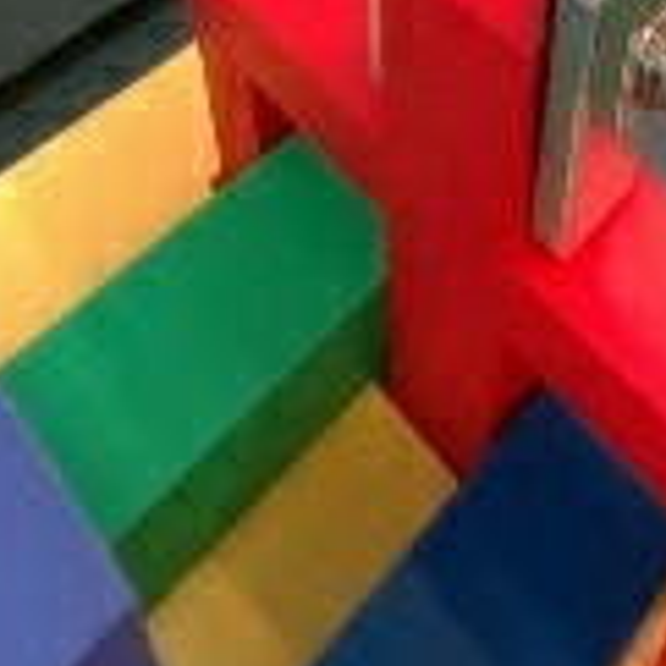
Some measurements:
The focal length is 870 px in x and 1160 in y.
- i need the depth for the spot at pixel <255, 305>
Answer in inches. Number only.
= 7.0
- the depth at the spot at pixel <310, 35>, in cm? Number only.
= 17.2
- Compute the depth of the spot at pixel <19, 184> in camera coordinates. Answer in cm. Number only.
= 22.9
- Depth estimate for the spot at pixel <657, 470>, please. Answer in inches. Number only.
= 5.2
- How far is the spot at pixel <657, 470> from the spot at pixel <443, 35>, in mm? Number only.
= 61
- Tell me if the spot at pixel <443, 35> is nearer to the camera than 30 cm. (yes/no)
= Yes
